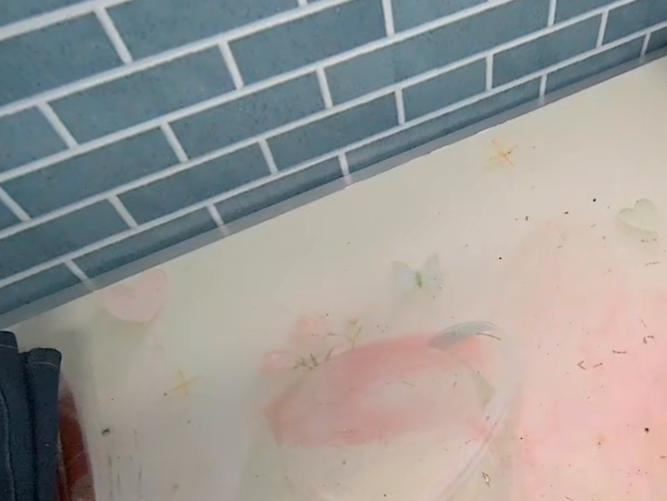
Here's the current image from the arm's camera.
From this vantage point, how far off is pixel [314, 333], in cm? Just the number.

44.7

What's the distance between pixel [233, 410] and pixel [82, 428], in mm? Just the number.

109

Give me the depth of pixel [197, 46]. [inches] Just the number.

17.8

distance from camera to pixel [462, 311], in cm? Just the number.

42.8

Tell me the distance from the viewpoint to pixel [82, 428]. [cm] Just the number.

44.4

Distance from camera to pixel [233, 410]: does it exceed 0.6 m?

no

